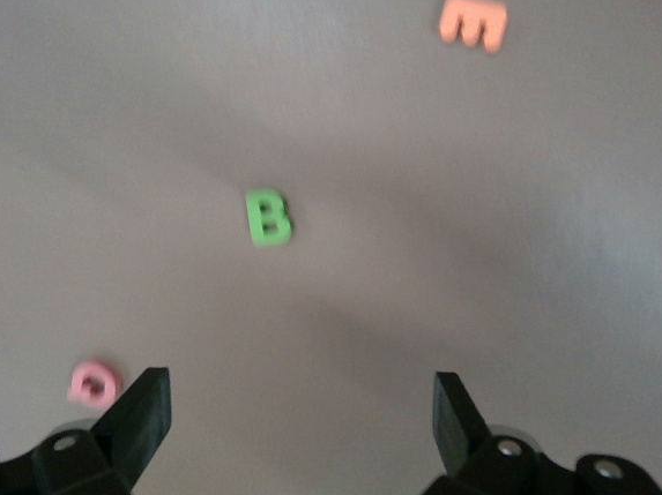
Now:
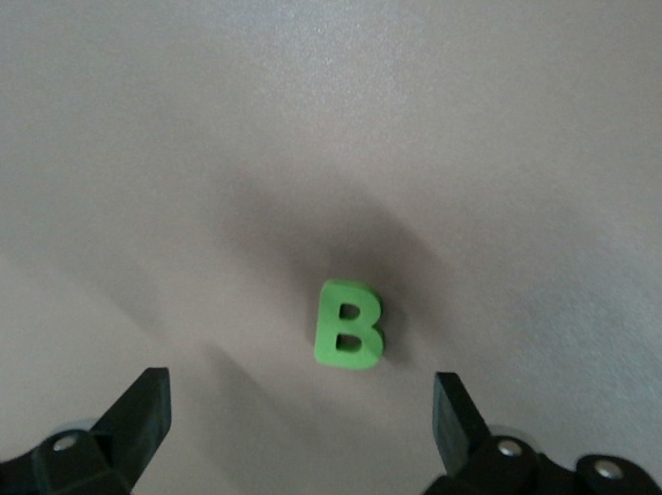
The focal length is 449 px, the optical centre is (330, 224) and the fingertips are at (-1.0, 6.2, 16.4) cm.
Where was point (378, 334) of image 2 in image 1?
[285, 217]
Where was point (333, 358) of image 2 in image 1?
[263, 239]
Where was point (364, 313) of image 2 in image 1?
[274, 205]
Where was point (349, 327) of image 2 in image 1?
[267, 216]
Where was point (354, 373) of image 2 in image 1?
[280, 248]
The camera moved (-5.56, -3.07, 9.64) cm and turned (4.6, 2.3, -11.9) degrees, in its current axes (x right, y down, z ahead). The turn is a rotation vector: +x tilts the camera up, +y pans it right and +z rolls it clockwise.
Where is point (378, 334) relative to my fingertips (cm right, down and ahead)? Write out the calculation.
Match in image 1: (285, 217)
Lens distortion: small
Without the rotation = (285, 217) rotated by (-4.6, -2.3, 11.9) degrees = (265, 242)
Disparity in x = 265 - 378 = -113 px
Pixels from centre = 265 - 330 = -65 px
Depth = (focal length * move right - pixels from centre * move ahead) / disparity = (449 * (-5.56) - (-65) * 9.64) / (-113) = (-2496.44 - (-626.6)) / (-113) = -1869.84 / (-113) = 16.5 cm
Right of the camera = (x - centre x) * depth / focal length = (378 - 330) * 16.5 / 449 = 1.8 cm
Down from the camera = (y - centre y) * depth / focal length = (334 - 224) * 16.5 / 449 = 4.0 cm
From the fingertips = (right, down, depth) - fingertips = (1.8, 4.0, 16.5) - (-1.0, 6.2, 16.4) = (2.8, -2.2, 0.1) cm
If I closed now, would that point be between the fingertips? no
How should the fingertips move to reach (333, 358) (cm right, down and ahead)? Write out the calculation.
Match in image 1: (263, 239)
Lens distortion: small
Without the rotation = (263, 239) rotated by (-4.6, -2.3, 11.9) degrees = (239, 259)
Disparity in y = 259 - 358 = -99 px
Pixels from centre = 259 - 224 = 35 px
Depth = (focal length * move down - pixels from centre * move ahead) / disparity = (449 * (-3.07) - 35 * 9.64) / (-99) = (-1378.43 - 337.4) / (-99) = -1715.83 / (-99) = 17.3 cm
Right of the camera = (x - centre x) * depth / focal length = (333 - 330) * 17.3 / 449 = 0.1 cm
Down from the camera = (y - centre y) * depth / focal length = (358 - 224) * 17.3 / 449 = 5.2 cm
From the fingertips = (right, down, depth) - fingertips = (0.1, 5.2, 17.3) - (-1.0, 6.2, 16.4) = (1.1, -1.0, 0.9) cm
If I closed now, would that point be between the fingertips? maybe
